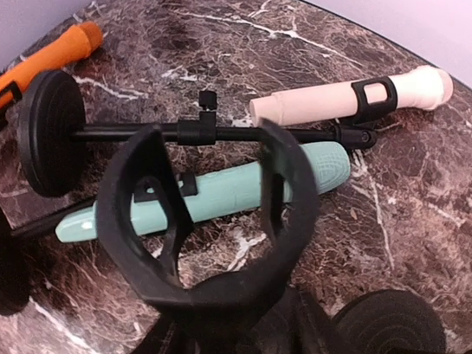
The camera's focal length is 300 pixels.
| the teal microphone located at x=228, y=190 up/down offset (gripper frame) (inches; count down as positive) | 1.1 |
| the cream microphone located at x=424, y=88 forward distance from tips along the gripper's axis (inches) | 8.0 |
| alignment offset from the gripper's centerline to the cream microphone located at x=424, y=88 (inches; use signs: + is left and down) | [-7.4, -1.3] |
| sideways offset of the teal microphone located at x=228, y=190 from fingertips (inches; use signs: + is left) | 0.4 |
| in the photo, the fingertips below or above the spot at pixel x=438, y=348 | above |
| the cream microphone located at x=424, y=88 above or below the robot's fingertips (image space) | above |
